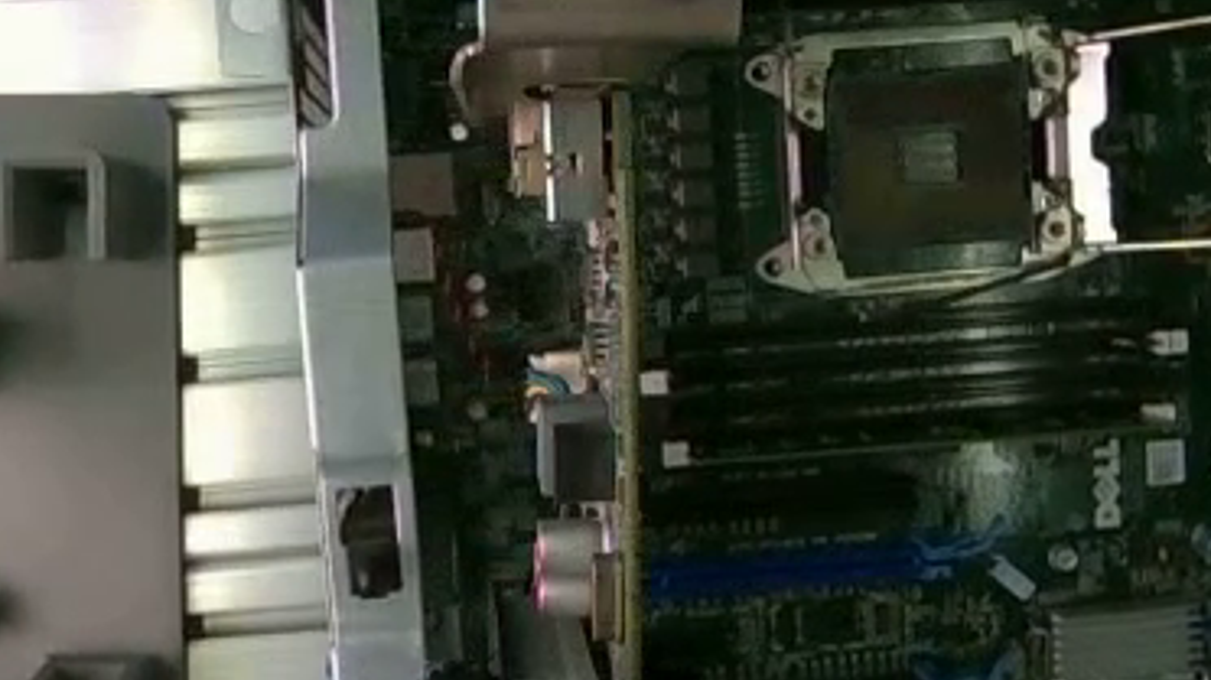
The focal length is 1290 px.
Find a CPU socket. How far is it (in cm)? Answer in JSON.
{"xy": [926, 135], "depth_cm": 36.7}
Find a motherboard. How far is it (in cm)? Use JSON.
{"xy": [926, 379], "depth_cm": 37.2}
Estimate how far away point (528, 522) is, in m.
0.375
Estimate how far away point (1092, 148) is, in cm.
35.8
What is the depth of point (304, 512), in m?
0.394
